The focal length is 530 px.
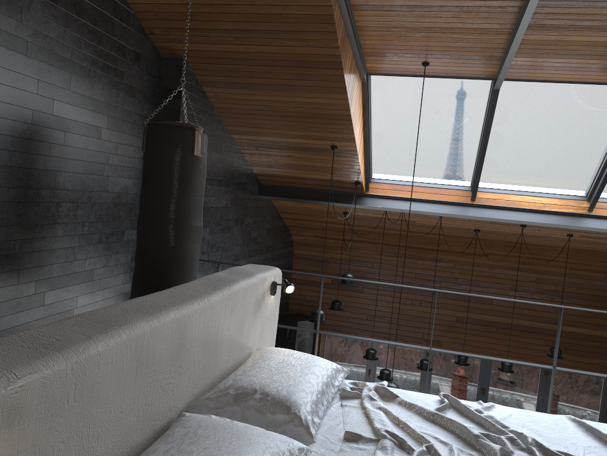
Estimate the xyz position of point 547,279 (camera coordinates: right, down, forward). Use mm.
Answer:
(3809, 827, 8208)

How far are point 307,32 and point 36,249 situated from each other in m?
2.41

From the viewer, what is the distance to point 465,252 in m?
8.14

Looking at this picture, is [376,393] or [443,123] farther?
[443,123]

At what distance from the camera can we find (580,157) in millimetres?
5793

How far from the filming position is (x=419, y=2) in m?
3.88

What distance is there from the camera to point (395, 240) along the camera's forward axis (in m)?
8.22

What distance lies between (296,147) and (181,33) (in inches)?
75.9

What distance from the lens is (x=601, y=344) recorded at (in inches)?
319

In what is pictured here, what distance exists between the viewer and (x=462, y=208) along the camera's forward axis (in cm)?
641

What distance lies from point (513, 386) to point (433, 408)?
731cm

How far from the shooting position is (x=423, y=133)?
6.03m

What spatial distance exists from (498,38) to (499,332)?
5.46 metres

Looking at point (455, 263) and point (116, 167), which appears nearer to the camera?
point (116, 167)

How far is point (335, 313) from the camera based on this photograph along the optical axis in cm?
904

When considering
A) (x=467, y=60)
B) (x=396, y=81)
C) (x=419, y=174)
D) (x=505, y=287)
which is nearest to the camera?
(x=467, y=60)

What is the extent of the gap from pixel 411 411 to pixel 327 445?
0.57m

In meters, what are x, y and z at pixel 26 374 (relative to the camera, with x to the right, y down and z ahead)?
(-0.62, 0.33, 1.17)

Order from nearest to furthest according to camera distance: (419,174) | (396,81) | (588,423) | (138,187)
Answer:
1. (588,423)
2. (138,187)
3. (396,81)
4. (419,174)

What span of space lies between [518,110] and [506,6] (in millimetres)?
1920

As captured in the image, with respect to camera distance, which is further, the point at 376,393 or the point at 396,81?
the point at 396,81

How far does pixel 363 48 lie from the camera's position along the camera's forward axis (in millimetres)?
4835

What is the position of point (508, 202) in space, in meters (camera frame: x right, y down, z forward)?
(2.46, -0.30, 6.32)
